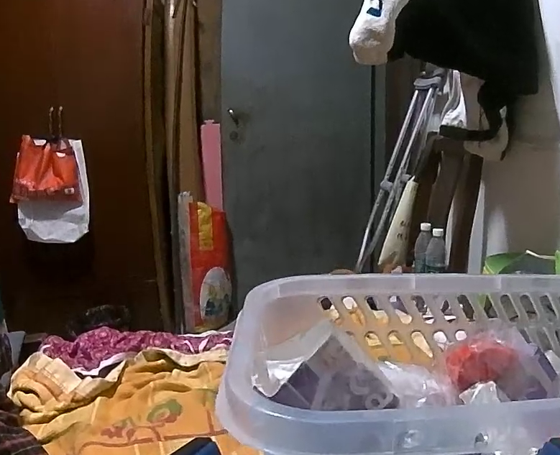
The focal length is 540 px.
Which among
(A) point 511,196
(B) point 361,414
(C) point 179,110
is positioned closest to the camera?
(B) point 361,414

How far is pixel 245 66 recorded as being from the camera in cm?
255.2

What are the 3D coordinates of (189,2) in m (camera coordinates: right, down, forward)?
(-0.499, -1.162, 2.565)

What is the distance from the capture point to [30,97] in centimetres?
213.7

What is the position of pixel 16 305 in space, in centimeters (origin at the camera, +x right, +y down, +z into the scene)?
(-124.3, 30.6, 226.4)

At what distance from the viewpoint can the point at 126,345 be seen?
115.3 cm

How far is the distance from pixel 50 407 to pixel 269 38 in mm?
2058

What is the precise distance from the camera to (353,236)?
2768mm

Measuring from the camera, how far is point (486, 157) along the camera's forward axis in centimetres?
138.4

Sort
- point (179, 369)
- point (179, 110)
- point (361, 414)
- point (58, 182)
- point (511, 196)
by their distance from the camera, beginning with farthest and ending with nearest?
1. point (179, 110)
2. point (58, 182)
3. point (511, 196)
4. point (179, 369)
5. point (361, 414)

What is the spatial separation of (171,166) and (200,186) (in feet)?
0.644

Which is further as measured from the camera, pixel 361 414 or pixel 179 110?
pixel 179 110

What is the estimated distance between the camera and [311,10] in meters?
2.535

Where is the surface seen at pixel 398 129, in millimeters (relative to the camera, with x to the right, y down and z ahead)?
(564, -493, 2560)

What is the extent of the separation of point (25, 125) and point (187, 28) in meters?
0.923

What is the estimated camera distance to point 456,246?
1570 millimetres

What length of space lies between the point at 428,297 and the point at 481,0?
106.9 cm

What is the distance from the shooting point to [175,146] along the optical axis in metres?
2.533

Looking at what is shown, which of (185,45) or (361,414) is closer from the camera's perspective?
(361,414)

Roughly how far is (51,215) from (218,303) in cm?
91.4

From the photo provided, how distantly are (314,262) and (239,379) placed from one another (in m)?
2.542

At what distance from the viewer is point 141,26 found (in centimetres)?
214.9

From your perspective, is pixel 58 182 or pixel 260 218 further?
pixel 260 218
